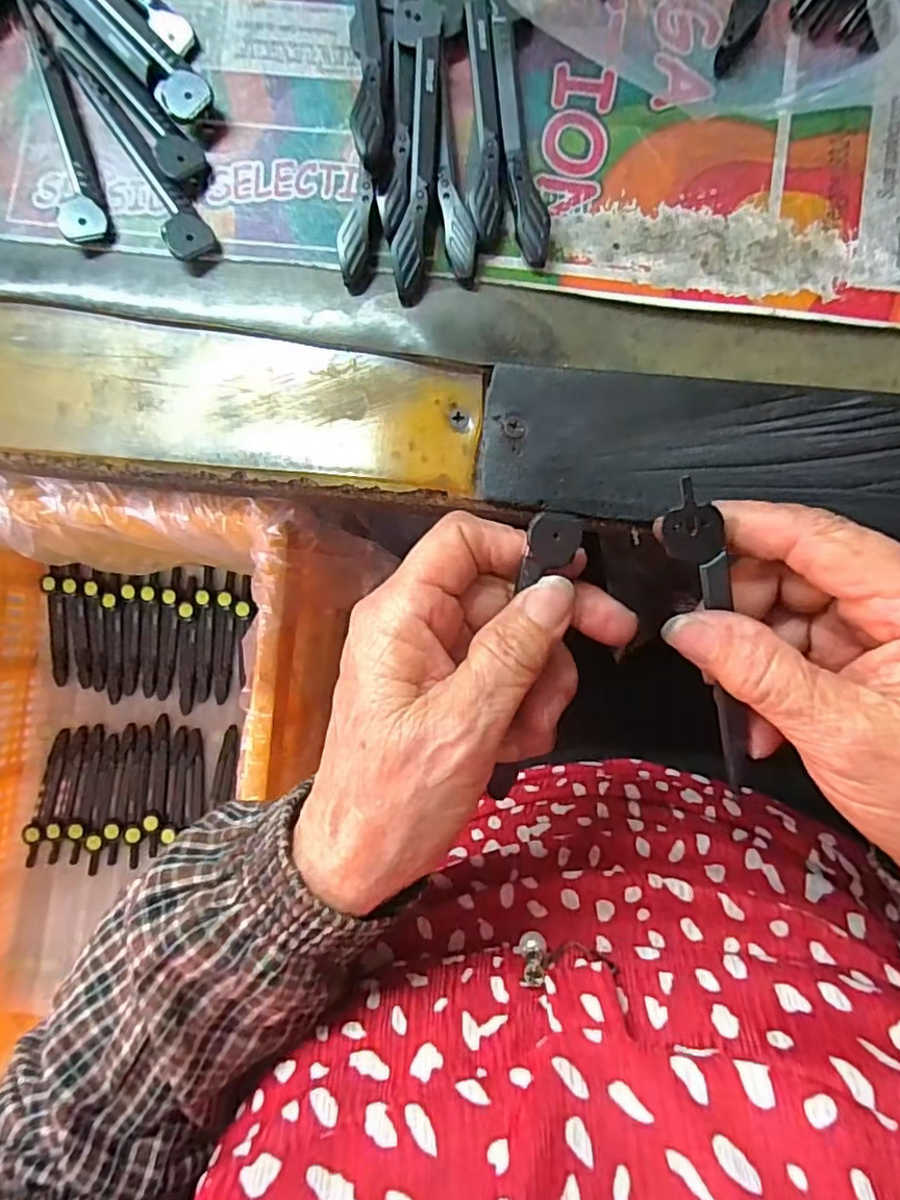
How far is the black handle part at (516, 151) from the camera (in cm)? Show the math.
Edge pixels: (498, 0), (539, 270)
Physical size ≈ 9.8 cm
Size in the image = √((539 - 498)² + (270 - 0)²) = 273 px
Focal length ≈ 600 px
Distance = focal length · physical size / size in the image = 600 · 9.8 / 273 = 21.5 cm
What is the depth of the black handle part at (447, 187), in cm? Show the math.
Edge pixels: (441, 60), (472, 283)
Physical size ≈ 8.0 cm
Size in the image = √((472 - 441)² + (283 - 60)²) = 225 px
Distance = focal length · physical size / size in the image = 600 · 8.0 / 225 = 21.3 cm
